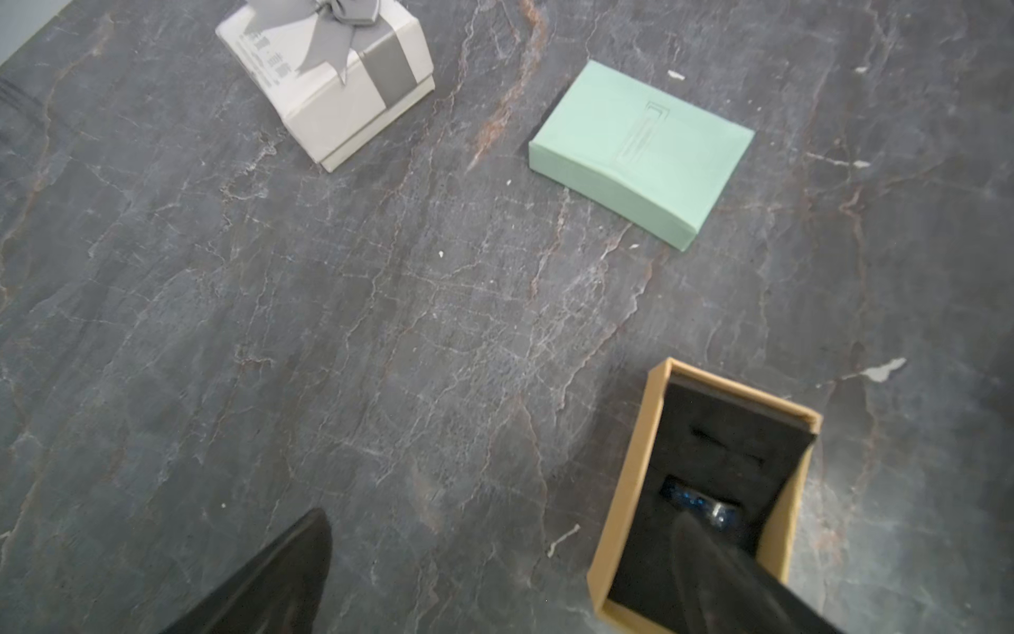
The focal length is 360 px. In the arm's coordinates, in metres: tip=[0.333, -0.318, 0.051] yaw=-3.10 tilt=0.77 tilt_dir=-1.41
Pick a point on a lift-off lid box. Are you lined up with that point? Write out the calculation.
Lift-off lid box: at (632, 495)
Where the gripper would land if lowered vertically: (517, 493)
Error right in the picture ≈ 0.038 m
Error up in the picture ≈ 0.002 m
Picture right, in the arm's axes = (cos(yaw), sin(yaw)) = (cos(-3.10), sin(-3.10)) = (-0.999, -0.042)
Picture up, in the arm's axes = (-sin(yaw), cos(yaw)) = (0.042, -0.999)
Move = error right · picture right + error up · picture up = 0.038 · (-0.999, -0.042) + 0.002 · (0.042, -0.999) = (-0.038, -0.004) m
Goal = tip + move = (0.333, -0.318) + (-0.038, -0.004) = (0.295, -0.322) m
Length of the move = √((-0.038)² + (-0.004)²) = 0.038 m
Lined up (within 0.02 m)? 0.038 ≥ 0.02, so no
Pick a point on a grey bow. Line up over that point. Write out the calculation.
Grey bow: at (330, 45)
Where the gripper would land if lowered vertically: (517, 493)
Error right in the picture ≈ -0.080 m
Error up in the picture ≈ 0.179 m
Picture right, in the arm's axes = (cos(yaw), sin(yaw)) = (cos(-3.10), sin(-3.10)) = (-0.999, -0.042)
Picture up, in the arm's axes = (-sin(yaw), cos(yaw)) = (0.042, -0.999)
Move = error right · picture right + error up · picture up = -0.080 · (-0.999, -0.042) + 0.179 · (0.042, -0.999) = (0.087, -0.175) m
Goal = tip + move = (0.333, -0.318) + (0.087, -0.175) = (0.420, -0.493) m
Length of the move = √(0.087² + (-0.175)²) = 0.195 m
Lined up already (within 0.02 m)? 0.195 ≥ 0.02, so no
